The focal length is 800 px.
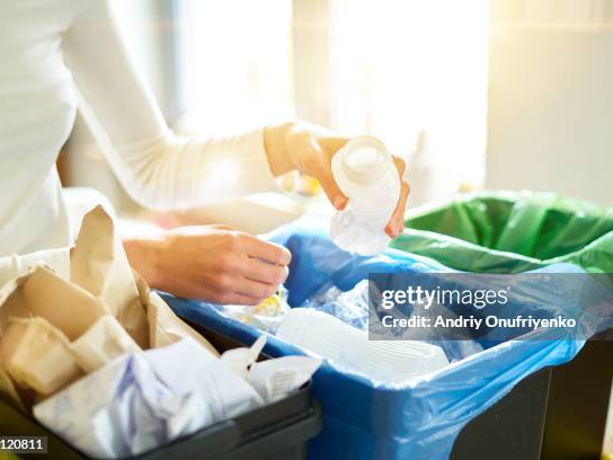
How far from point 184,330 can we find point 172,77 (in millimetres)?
1888

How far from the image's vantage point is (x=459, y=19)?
174cm

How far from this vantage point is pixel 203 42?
2.37 metres

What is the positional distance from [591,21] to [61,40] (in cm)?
93

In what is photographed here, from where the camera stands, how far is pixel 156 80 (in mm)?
2410

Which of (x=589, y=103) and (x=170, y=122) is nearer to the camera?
(x=589, y=103)

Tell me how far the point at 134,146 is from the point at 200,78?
1.37 metres

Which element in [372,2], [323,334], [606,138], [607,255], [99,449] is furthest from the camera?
[372,2]

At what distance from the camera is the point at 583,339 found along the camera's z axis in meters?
0.76

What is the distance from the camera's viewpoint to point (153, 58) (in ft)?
7.88

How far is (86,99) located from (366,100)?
106 cm

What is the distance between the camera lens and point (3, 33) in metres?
0.87

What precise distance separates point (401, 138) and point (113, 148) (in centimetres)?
98

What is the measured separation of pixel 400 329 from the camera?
846 millimetres

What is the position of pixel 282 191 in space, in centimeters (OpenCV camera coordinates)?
(-3, -5, 107)

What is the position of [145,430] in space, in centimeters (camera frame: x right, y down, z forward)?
(-10, 12, 49)

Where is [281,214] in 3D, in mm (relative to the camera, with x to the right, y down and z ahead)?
(-66, -40, 2076)

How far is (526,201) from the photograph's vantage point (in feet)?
4.19

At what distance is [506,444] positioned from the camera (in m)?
0.75

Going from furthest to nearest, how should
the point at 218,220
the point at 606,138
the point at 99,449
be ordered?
the point at 218,220, the point at 606,138, the point at 99,449

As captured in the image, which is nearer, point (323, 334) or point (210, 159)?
point (323, 334)

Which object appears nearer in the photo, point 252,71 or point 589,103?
point 589,103

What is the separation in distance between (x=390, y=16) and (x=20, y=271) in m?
1.29
